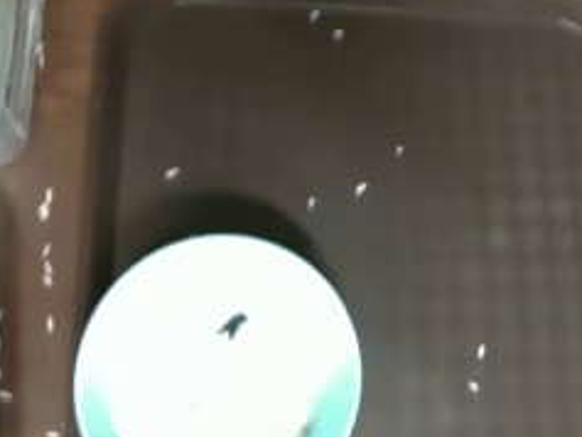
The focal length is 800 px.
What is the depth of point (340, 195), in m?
0.416
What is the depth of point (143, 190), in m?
0.401
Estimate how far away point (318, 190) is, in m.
0.415
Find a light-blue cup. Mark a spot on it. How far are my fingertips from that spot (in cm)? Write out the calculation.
Where the fingertips would meet: at (344, 420), depth ≈ 9.5 cm
Light-blue cup: at (234, 263), depth ≈ 36.6 cm
Ahead = object depth - fingertip depth = 36.6 - 9.5 = 27.1 cm
Right of the fingertips ≈ -5.3 cm
Down from the fingertips ≈ 2.4 cm
Distance = √(ahead² + right² + down²) = √(27.1² + (-5.3)² + 2.4²) = 27.7 cm
